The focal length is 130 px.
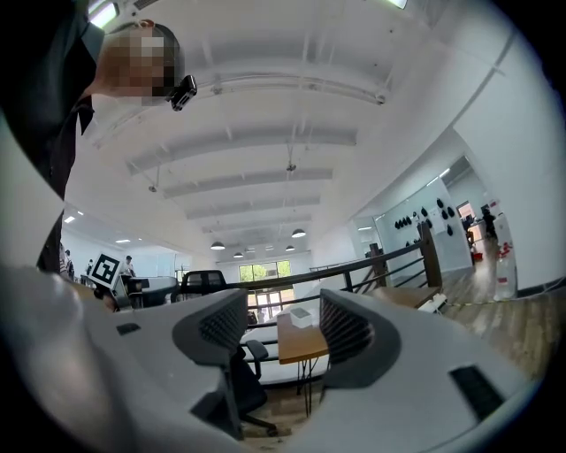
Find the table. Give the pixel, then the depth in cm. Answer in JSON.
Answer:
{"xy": [299, 346], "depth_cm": 46.2}

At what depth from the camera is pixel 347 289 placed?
117.6cm

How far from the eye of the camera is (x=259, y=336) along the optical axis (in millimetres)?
1974

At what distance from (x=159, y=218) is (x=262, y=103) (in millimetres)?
4528

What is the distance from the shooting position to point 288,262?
293.33 inches

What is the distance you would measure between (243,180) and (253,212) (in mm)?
1830

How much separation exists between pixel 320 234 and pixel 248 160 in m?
4.285

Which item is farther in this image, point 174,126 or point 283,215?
point 283,215

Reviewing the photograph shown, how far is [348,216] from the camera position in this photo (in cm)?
364.0

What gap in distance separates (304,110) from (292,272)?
7.192m

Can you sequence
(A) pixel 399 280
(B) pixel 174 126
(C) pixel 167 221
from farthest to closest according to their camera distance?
(C) pixel 167 221, (A) pixel 399 280, (B) pixel 174 126

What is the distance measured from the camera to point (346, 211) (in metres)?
3.703

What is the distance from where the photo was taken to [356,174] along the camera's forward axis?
2971 millimetres

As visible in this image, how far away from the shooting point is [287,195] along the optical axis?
4949 millimetres

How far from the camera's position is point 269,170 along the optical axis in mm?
3652

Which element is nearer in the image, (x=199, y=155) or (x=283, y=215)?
(x=199, y=155)

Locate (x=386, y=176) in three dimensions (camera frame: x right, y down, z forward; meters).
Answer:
(1.995, -0.899, 2.115)

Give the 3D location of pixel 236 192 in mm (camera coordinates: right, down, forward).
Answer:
(-1566, -1035, 4302)

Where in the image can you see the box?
(301, 316)
